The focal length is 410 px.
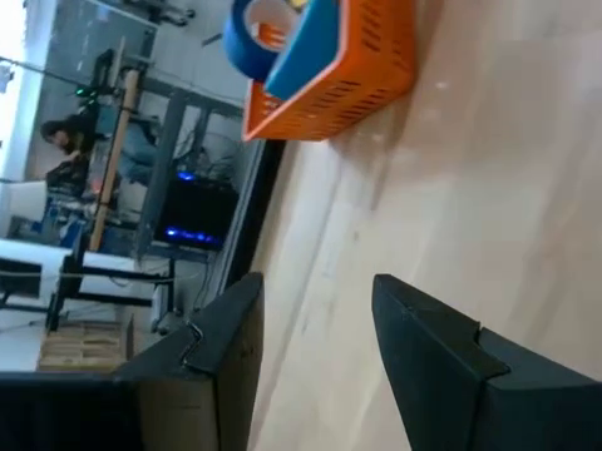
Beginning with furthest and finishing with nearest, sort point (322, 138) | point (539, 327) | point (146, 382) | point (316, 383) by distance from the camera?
point (322, 138) → point (316, 383) → point (539, 327) → point (146, 382)

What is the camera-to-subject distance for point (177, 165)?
2.831 m

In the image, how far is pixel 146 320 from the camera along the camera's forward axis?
12.830 feet

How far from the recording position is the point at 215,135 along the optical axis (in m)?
2.967

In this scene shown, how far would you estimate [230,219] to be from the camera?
9.094 ft

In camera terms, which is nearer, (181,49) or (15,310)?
(15,310)

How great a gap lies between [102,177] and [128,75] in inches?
27.45

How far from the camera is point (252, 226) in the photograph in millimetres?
360

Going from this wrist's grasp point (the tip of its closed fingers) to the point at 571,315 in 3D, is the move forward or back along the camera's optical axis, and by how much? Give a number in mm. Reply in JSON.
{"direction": "forward", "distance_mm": 27}

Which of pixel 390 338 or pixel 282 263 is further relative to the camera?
pixel 282 263

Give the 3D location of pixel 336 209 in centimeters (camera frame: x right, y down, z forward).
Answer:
(2.3, -1.0, 26.7)

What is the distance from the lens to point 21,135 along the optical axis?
3.025 metres

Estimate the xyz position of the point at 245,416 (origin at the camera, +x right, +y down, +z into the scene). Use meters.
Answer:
(-0.011, 0.038, 0.080)

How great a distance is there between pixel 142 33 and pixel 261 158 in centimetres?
381.6

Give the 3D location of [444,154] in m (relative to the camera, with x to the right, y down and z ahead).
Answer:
(0.069, -0.034, 0.198)

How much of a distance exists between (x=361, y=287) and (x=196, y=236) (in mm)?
2627

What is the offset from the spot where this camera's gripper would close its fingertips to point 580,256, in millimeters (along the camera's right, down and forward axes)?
(88, -10, 29)

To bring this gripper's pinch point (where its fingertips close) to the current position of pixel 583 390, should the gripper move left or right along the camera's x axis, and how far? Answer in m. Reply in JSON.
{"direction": "right", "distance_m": 0.023}

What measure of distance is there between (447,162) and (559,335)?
90 mm

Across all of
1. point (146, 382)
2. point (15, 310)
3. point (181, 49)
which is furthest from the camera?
point (181, 49)

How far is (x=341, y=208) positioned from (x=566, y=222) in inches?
5.36

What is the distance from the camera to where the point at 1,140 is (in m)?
2.984

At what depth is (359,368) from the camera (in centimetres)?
22.0

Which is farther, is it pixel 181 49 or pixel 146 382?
pixel 181 49

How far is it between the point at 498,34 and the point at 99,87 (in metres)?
3.031

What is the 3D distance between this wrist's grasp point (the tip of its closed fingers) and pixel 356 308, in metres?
0.126

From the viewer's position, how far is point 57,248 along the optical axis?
323.5cm
